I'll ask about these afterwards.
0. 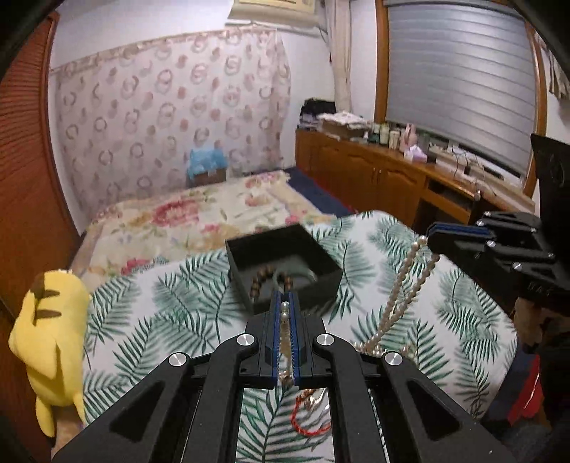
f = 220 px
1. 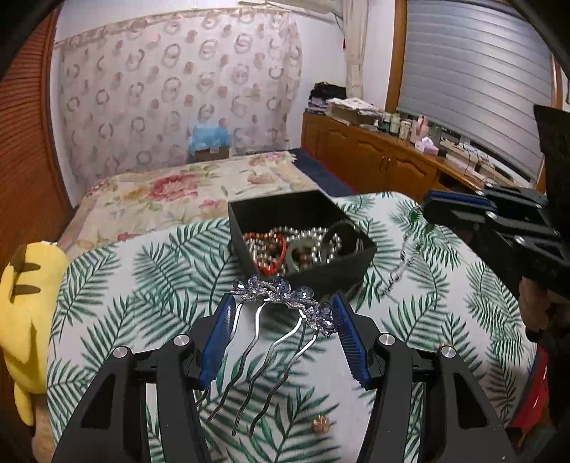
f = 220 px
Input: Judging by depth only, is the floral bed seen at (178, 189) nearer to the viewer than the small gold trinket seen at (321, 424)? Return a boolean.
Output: false
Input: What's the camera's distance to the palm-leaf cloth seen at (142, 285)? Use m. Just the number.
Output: 0.21
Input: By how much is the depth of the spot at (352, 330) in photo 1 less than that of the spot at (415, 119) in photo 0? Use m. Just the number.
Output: 1.31
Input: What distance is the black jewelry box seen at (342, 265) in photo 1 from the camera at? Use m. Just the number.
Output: 0.20
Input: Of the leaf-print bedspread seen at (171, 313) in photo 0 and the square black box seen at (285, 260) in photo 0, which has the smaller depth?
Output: leaf-print bedspread
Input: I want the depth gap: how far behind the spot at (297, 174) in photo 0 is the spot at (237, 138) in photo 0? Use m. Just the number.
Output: 0.43
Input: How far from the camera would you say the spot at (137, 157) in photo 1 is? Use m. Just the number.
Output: 1.53
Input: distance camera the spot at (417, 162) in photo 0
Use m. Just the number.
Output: 1.22
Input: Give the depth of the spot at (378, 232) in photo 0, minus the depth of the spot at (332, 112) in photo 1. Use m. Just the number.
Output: -1.23
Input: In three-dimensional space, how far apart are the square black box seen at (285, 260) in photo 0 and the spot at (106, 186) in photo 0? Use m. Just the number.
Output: 2.07
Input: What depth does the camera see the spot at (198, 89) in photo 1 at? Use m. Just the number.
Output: 1.46
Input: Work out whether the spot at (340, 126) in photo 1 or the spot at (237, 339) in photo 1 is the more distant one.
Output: spot at (340, 126) in photo 1
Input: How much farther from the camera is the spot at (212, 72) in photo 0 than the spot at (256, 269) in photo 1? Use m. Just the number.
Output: 1.27
